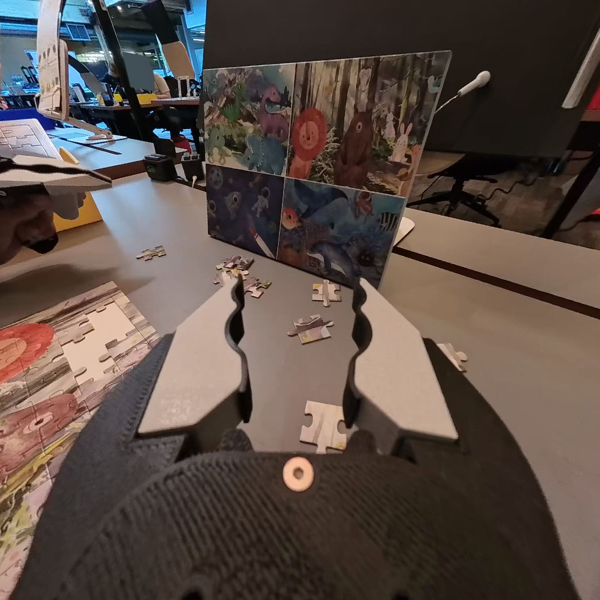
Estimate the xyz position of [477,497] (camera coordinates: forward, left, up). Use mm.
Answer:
(50, -35, -39)

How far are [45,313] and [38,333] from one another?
0.118 ft

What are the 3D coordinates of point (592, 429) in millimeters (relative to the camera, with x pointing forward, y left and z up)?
(184, -214, -95)

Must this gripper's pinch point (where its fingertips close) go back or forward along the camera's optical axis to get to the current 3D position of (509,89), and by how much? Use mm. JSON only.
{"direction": "forward", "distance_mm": 60}

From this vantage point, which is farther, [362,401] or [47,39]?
[47,39]

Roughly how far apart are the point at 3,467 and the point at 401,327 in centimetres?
28.0

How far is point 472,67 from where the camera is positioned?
0.220 meters

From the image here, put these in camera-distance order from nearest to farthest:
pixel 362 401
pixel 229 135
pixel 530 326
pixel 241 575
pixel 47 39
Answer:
pixel 241 575 → pixel 362 401 → pixel 530 326 → pixel 229 135 → pixel 47 39

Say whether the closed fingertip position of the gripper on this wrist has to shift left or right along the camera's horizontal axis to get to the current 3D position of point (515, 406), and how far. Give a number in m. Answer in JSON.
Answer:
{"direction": "right", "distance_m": 0.170}

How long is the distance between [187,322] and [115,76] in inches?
213.03

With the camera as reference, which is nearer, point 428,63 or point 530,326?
point 428,63

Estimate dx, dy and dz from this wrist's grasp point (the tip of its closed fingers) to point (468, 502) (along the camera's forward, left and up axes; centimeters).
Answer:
(-10.3, -3.3, -5.4)

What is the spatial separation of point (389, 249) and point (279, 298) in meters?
0.137

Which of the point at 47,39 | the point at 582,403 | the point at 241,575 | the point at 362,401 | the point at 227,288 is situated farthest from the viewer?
the point at 47,39

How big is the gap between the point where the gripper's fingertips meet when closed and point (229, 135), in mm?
300

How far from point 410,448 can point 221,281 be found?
0.310 metres

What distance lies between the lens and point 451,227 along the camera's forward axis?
1.418 ft

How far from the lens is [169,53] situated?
2.164 m

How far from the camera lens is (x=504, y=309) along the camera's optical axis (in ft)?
0.921

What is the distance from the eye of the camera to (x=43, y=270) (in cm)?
36.8

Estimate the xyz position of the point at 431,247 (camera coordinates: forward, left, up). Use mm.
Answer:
(387, -201, 81)

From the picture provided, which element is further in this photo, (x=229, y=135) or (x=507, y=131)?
(x=229, y=135)

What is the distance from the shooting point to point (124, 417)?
6.3 centimetres

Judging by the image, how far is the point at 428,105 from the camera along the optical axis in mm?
217

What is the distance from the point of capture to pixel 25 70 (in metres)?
4.403

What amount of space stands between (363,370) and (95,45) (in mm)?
7472

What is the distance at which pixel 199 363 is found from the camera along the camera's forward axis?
0.079 metres
